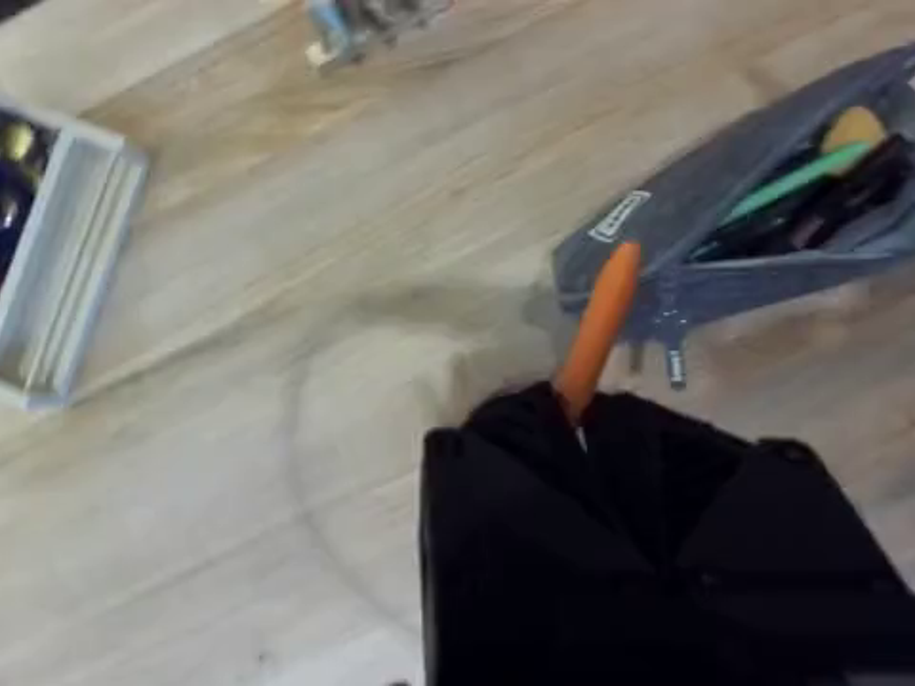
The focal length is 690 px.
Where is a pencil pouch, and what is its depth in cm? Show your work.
Pixel: (668, 216)
Opposite edges: (719, 132), (808, 292)
Span in pixels = √((808 − 719)² + (292 − 132)²) = 183 px
True span ≈ 10.4 cm
Distance = focal length × true span / span in pixels = 690 × 10.4 / 183 = 39.2 cm
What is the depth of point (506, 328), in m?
0.464
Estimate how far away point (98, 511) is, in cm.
48.5
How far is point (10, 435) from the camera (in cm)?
49.3
